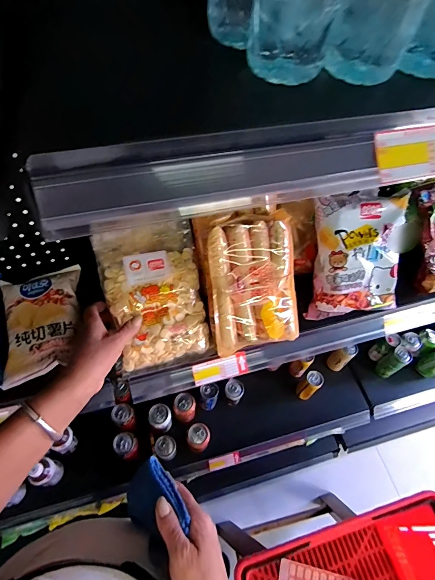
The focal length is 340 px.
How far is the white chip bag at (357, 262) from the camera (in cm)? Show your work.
Opposite edges: (359, 191), (358, 311)
Real span ≈ 20.3 cm
Span in the image = sqrt((359 - 358)^2 + (311 - 191)^2) = 120 px
Depth = focal length * real span / span in the image = 340 * 20.3 / 120 = 57.5 cm
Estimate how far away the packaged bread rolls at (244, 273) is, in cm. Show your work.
Opposite edges: (238, 211), (262, 344)
Real span ≈ 21.5 cm
Span in the image = sqrt((262 - 238)^2 + (344 - 211)^2) = 135 px
Depth = focal length * real span / span in the image = 340 * 21.5 / 135 = 54.1 cm
